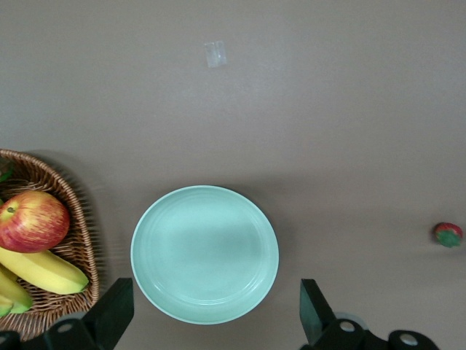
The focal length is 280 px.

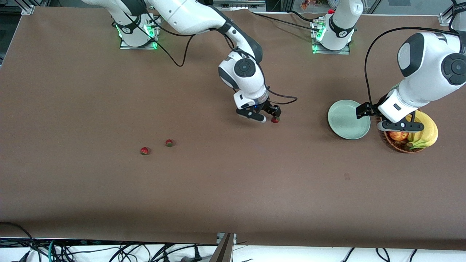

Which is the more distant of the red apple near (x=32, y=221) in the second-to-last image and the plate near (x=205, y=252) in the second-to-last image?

the plate

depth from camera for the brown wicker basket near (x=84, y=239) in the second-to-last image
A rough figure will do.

36 centimetres

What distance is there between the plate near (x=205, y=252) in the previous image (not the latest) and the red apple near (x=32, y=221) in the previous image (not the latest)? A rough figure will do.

21 centimetres

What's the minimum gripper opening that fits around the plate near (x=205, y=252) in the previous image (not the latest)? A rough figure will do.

20 centimetres

